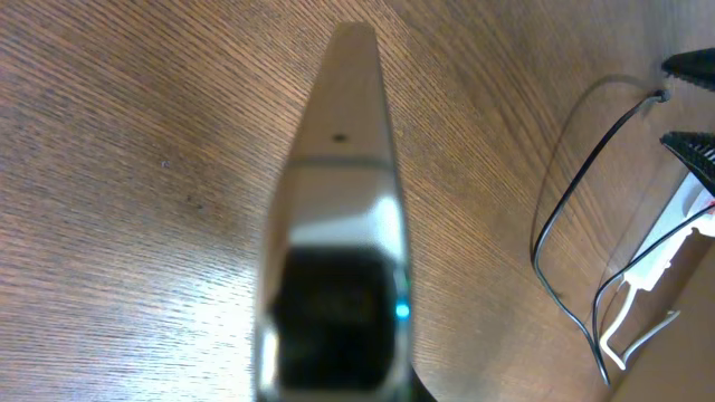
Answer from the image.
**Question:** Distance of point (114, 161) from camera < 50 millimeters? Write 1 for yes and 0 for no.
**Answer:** 0

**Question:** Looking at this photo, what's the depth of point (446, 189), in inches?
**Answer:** 9.0 inches

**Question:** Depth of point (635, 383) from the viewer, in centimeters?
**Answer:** 74.4 centimeters

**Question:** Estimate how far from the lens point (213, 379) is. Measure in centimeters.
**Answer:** 18.3 centimeters

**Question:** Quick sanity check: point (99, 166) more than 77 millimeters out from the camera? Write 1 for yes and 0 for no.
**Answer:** 1

